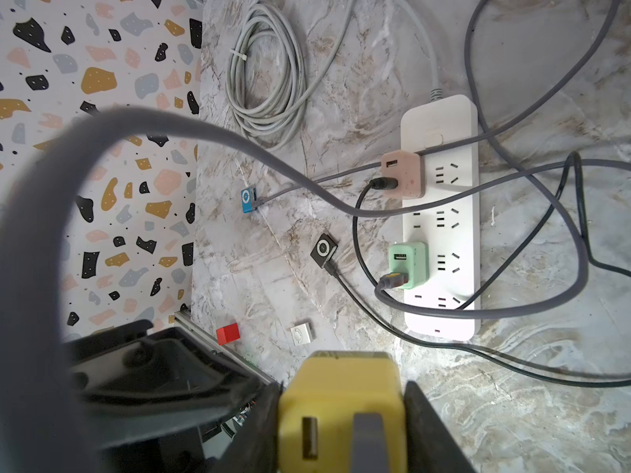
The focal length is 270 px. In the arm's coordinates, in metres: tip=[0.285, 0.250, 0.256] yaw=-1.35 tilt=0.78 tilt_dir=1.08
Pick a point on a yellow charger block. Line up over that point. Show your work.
Yellow charger block: pixel (344, 384)
Going straight down, the gripper lands at: (344, 396)
Offset right in the picture ≈ 0.006 m
Offset up in the picture ≈ 0.010 m
Picture right, in the arm's axes = (cos(yaw), sin(yaw)) = (cos(-1.35), sin(-1.35)) = (0.219, -0.976)
Picture up, in the arm's axes = (-sin(yaw), cos(yaw)) = (0.976, 0.219)
Move = offset right × picture right + offset up × picture up = 0.006 × (0.219, -0.976) + 0.010 × (0.976, 0.219) = (0.011, -0.004) m
Target = tip + move = (0.285, 0.250) + (0.011, -0.004) = (0.296, 0.246) m
Distance to move = √(0.011² + (-0.004)²) = 0.012 m
Lined up already (within 0.02 m)? 0.012 < 0.02, so yes
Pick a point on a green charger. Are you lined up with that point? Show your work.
Green charger: pixel (409, 260)
Going straight down, the gripper lands at: (344, 396)
Offset right in the picture ≈ -0.049 m (as if seen from straight overhead; perspective puts the point's pixel right of the landing spot)
Offset up in the picture ≈ 0.038 m
Picture right, in the arm's axes = (cos(yaw), sin(yaw)) = (cos(-1.35), sin(-1.35)) = (0.219, -0.976)
Picture up, in the arm's axes = (-sin(yaw), cos(yaw)) = (0.976, 0.219)
Move = offset right × picture right + offset up × picture up = -0.049 × (0.219, -0.976) + 0.038 × (0.976, 0.219) = (0.026, 0.056) m
Target = tip + move = (0.285, 0.250) + (0.026, 0.056) = (0.311, 0.306) m
Distance to move = √(0.026² + 0.056²) = 0.062 m
Lined up (within 0.02 m)? 0.062 ≥ 0.02, so no
